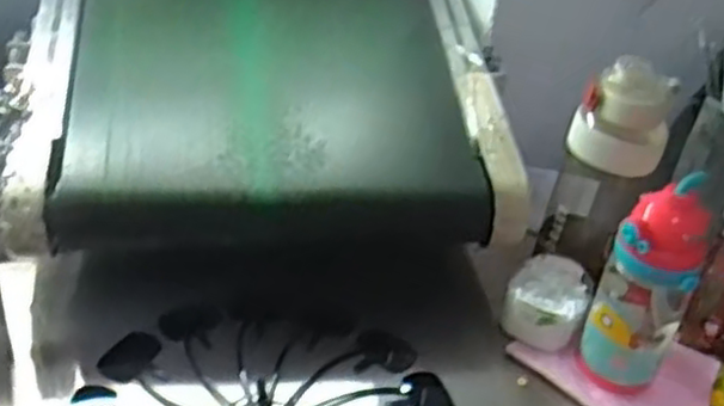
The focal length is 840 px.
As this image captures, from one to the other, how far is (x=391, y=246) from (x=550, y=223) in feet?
0.571

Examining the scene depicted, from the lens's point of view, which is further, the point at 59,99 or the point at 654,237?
the point at 59,99

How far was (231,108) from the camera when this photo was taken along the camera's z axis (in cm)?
82.9

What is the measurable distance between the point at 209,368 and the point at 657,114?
468 mm

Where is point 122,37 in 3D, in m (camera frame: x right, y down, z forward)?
(-0.253, -0.175, 0.885)

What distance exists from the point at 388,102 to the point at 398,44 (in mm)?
100

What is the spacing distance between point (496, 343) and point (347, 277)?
0.166m

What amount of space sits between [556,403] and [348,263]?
0.756 ft

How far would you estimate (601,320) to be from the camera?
751 mm

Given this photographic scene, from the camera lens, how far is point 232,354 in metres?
0.778

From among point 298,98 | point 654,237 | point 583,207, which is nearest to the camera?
point 654,237

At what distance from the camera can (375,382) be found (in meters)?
0.767

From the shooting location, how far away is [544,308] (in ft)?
2.600

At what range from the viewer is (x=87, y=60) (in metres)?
0.856

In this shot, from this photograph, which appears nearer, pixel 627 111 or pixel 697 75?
pixel 627 111

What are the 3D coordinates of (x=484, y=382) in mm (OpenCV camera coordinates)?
(114, 168, 781)

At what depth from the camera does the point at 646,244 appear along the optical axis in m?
0.680

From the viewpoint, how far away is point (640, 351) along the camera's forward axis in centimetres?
74.6

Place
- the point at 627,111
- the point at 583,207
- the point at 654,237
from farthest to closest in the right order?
the point at 583,207 → the point at 627,111 → the point at 654,237

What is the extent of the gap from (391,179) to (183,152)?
0.198 meters

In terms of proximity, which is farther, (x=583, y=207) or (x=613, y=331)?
(x=583, y=207)

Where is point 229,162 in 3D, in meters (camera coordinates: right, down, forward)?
(-0.123, -0.037, 0.779)

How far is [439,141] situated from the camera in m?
0.836
